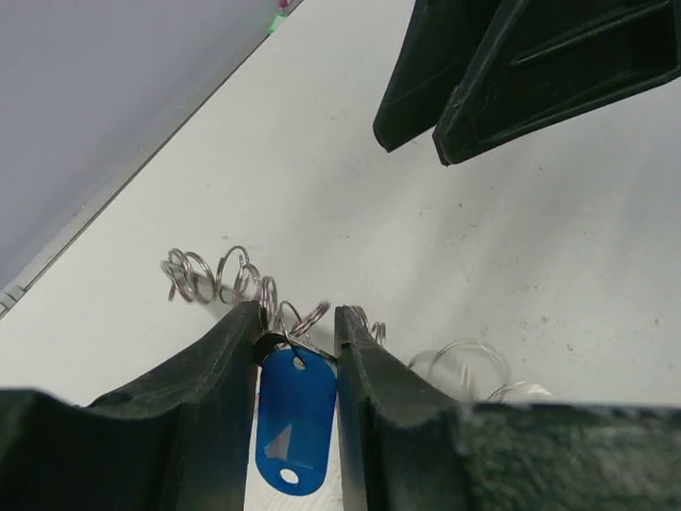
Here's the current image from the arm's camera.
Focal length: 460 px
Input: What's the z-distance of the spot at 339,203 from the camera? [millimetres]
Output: 536
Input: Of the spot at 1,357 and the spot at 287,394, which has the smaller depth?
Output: spot at 287,394
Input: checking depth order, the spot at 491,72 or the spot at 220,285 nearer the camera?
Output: spot at 491,72
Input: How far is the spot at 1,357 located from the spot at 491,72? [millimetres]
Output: 548
